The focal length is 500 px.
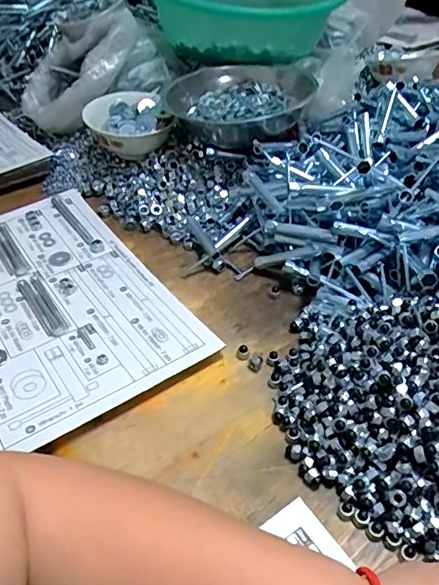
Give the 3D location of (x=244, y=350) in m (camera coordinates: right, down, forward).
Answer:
(0.026, 0.062, 0.526)

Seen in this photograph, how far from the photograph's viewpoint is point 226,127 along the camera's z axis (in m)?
0.699

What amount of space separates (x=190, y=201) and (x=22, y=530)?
516mm

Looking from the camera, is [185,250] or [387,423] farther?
[185,250]

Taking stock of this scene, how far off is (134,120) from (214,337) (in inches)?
17.14

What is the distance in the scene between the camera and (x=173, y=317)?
0.564m

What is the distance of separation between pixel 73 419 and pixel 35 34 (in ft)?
3.140

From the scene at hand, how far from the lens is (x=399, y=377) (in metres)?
0.433

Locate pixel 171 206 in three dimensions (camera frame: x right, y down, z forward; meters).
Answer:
(-0.067, -0.120, 0.703)

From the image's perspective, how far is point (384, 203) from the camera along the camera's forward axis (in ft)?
1.864

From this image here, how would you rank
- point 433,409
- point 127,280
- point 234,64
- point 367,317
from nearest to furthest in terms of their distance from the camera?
point 433,409 → point 367,317 → point 127,280 → point 234,64

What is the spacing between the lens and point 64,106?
816 millimetres

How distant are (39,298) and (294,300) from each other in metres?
0.302

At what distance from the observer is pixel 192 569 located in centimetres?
27.3

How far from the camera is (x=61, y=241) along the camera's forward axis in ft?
2.200

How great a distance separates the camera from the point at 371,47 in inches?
41.56

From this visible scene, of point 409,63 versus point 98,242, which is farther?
point 409,63

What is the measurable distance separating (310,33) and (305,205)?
0.422 m

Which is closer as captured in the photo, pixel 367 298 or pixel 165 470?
pixel 165 470

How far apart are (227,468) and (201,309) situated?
0.668 ft

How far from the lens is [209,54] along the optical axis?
809 millimetres

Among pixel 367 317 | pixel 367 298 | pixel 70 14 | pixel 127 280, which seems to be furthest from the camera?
pixel 70 14

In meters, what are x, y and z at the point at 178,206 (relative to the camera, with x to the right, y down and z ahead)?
(-0.057, -0.119, 0.701)
